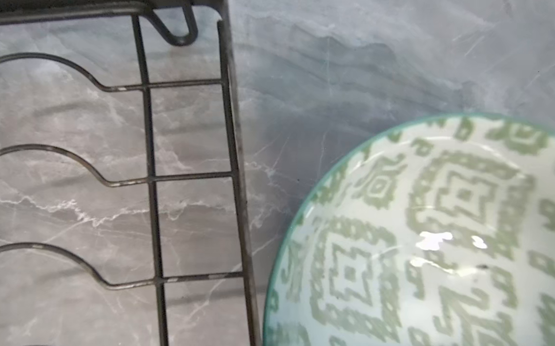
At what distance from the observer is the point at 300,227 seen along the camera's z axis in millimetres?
96

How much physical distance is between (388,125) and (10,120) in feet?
0.57

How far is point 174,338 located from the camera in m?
0.13

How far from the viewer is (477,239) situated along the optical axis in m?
0.13

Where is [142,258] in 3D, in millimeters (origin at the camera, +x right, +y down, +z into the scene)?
(-60, 35, 138)

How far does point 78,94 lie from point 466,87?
184 mm

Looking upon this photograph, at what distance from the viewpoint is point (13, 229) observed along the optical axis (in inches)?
5.33

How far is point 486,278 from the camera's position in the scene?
0.13 meters

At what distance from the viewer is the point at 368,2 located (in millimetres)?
172

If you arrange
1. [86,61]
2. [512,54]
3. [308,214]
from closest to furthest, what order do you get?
[308,214], [86,61], [512,54]

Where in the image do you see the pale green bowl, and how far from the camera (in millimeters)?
[483,294], 134 millimeters

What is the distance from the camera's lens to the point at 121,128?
0.485ft

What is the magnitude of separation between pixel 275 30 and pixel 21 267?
0.15 metres

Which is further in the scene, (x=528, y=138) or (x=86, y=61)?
(x=86, y=61)

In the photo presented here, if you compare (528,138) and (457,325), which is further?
(457,325)

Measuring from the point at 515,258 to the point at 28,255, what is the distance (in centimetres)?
19.8

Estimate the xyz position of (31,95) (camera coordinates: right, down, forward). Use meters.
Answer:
(-0.114, -0.033, 0.146)

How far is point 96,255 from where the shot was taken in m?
0.14
